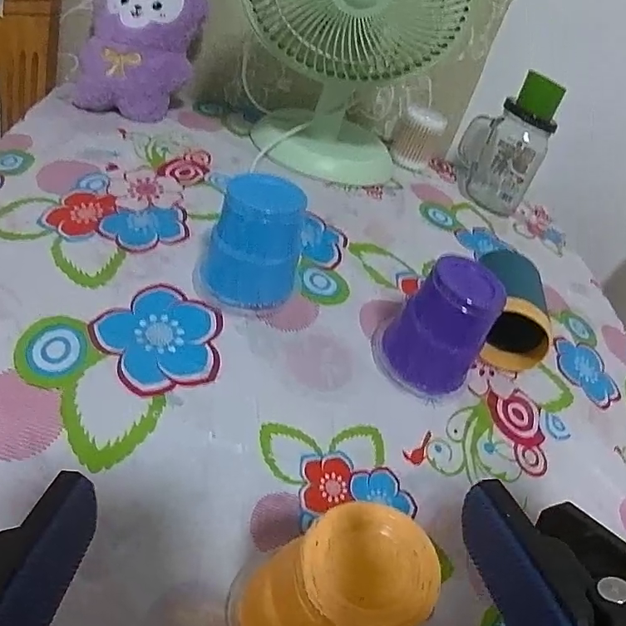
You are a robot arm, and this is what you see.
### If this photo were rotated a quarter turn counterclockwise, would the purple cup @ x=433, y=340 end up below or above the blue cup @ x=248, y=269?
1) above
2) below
1

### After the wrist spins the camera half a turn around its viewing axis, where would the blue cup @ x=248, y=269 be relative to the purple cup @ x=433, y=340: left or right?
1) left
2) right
2

